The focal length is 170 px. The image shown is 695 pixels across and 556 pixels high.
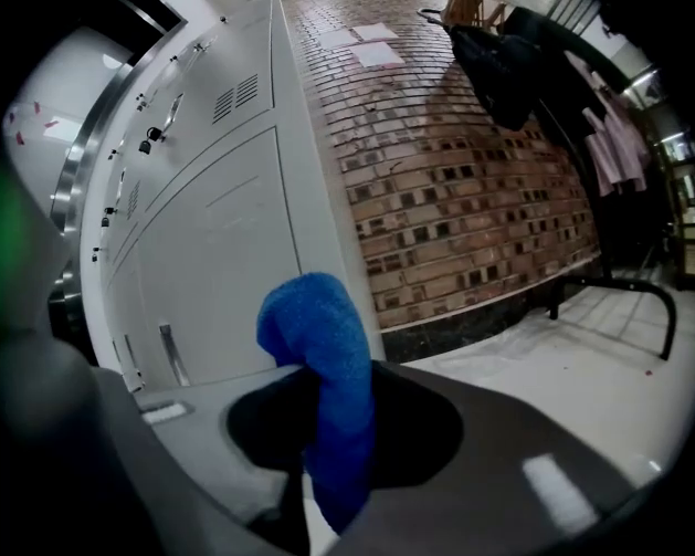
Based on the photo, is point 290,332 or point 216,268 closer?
point 290,332

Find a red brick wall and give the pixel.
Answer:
(467,208)

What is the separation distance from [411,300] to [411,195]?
1.167ft

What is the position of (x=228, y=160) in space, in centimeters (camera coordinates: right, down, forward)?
(-11.4, -11.3, 12.0)

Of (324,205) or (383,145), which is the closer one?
(324,205)

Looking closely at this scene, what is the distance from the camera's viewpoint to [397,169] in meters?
0.51

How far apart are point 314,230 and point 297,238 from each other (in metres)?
0.01

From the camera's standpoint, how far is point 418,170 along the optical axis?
503 mm

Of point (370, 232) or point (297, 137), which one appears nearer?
point (297, 137)

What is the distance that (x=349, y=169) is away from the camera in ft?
1.76

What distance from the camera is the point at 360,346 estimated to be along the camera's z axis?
3.44 inches

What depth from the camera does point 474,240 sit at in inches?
19.27

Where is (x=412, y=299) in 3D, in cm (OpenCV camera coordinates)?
(21.8, 7.0, 53.4)

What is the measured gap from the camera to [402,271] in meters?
0.53

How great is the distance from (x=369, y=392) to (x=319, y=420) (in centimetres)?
3.7

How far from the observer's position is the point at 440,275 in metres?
0.52

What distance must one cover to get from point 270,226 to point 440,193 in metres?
0.59

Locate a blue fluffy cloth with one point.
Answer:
(325,374)

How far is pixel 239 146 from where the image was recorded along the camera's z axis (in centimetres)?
11.8
